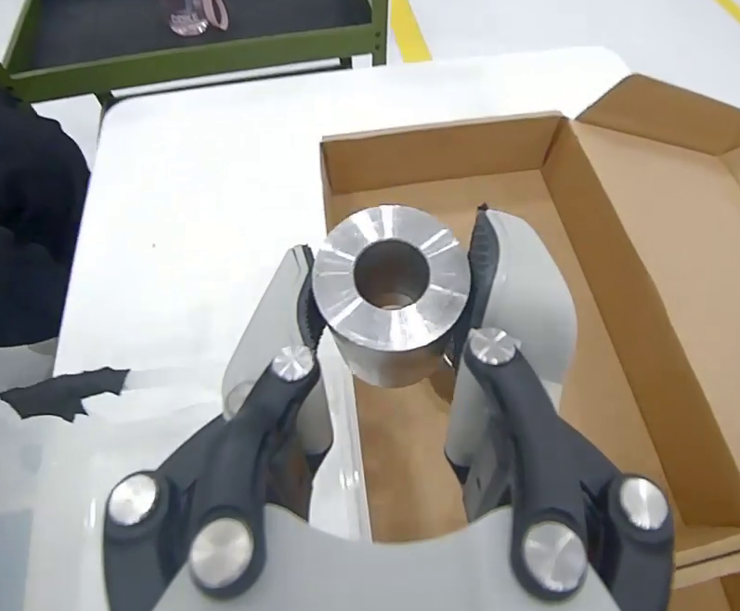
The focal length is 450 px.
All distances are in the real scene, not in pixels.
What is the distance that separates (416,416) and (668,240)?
22.6 centimetres

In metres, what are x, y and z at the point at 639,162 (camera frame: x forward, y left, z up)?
(0.343, -0.227, 0.120)

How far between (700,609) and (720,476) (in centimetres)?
8.8

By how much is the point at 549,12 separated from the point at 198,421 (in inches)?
70.18

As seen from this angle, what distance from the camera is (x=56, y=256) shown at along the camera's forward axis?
2.054ft

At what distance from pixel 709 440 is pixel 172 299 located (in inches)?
15.40

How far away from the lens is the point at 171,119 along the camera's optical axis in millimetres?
458

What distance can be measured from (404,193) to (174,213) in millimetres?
209

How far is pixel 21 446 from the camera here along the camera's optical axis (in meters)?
0.268

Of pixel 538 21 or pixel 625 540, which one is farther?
pixel 538 21

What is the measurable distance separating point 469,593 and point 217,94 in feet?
1.707

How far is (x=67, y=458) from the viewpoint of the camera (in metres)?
0.327

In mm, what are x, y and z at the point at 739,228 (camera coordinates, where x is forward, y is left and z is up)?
(345, -321, 64)

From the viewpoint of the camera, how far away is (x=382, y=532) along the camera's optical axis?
11.63 inches

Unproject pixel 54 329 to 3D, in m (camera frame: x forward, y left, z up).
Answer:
(0.610, 0.413, -0.030)

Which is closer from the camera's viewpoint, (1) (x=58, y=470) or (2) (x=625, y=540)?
(2) (x=625, y=540)

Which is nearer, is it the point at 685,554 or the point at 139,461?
the point at 685,554

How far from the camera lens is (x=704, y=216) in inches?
13.13

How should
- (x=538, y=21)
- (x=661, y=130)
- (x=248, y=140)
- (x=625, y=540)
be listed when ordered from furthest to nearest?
(x=538, y=21), (x=248, y=140), (x=661, y=130), (x=625, y=540)

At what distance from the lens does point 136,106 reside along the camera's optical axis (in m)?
0.468

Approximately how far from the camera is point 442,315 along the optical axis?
0.109m

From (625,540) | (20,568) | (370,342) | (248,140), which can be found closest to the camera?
(625,540)

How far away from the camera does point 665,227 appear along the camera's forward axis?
31.1 centimetres
